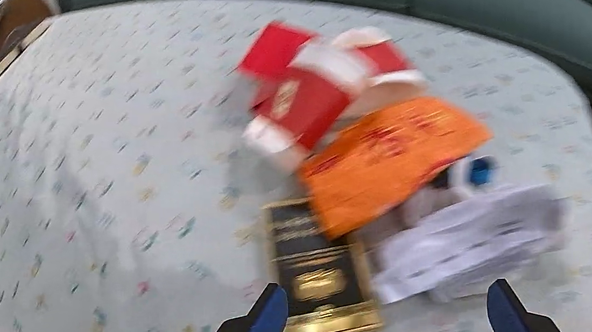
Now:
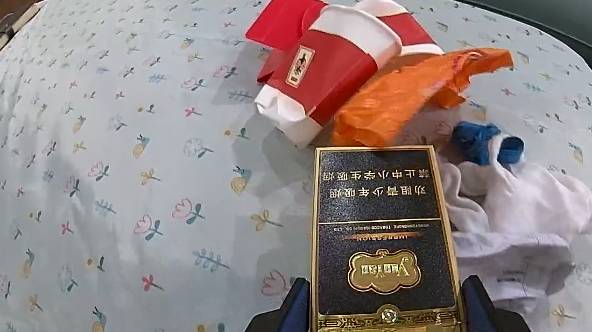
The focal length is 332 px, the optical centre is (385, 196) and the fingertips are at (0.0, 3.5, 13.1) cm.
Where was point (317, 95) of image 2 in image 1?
[297, 125]
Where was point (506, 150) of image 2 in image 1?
[479, 171]
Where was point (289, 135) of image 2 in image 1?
[275, 161]
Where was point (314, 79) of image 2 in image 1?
[295, 110]
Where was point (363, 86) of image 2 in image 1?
[341, 115]
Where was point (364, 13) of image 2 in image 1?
[343, 45]
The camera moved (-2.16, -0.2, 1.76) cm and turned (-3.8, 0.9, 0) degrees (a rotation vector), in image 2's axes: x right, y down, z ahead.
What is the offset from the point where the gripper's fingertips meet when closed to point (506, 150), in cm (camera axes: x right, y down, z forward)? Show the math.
Same point in image 1: (479, 171)
Lens distortion: too large to triangulate
Estimated depth ≈ 22.1 cm
Right of the camera ≈ 8.5 cm
Down from the camera ≈ -3.2 cm
From the fingertips = (right, down, depth) - fingertips = (8.5, -3.2, 22.1) - (0.0, 3.5, 13.1) = (8.5, -6.7, 9.0) cm
Between the fingers? no
